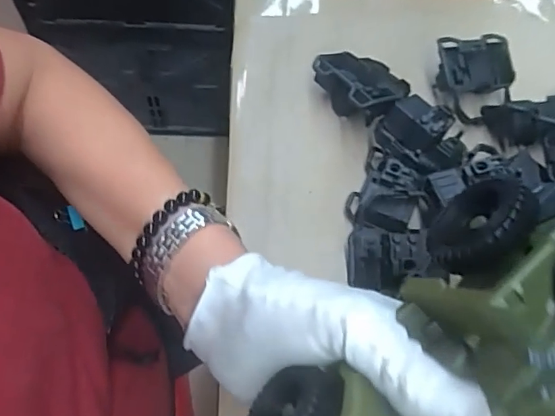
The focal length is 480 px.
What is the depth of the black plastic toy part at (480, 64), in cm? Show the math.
Opposite edges: (436, 75), (515, 75)
True span ≈ 6.9 cm
Span in the image = 515 − 436 = 79 px
Depth = focal length × true span ÷ span in the image = 480 × 6.9 ÷ 79 = 41.9 cm
